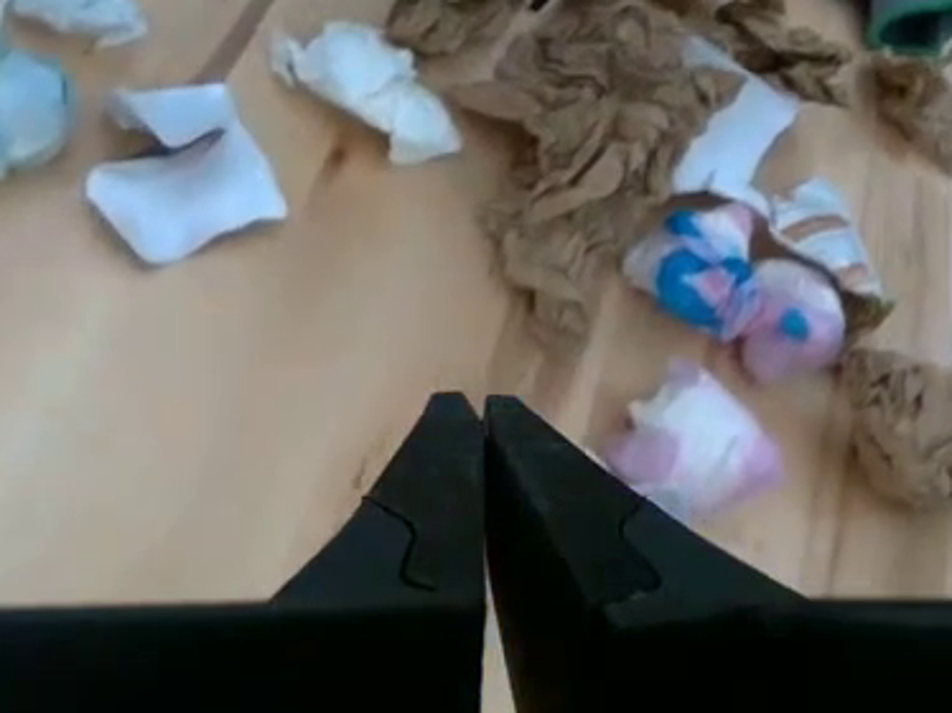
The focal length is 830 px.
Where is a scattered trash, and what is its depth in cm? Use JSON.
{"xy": [184, 194], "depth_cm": 27.9}
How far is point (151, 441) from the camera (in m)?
0.255
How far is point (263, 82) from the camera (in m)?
0.320
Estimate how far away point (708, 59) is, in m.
0.365
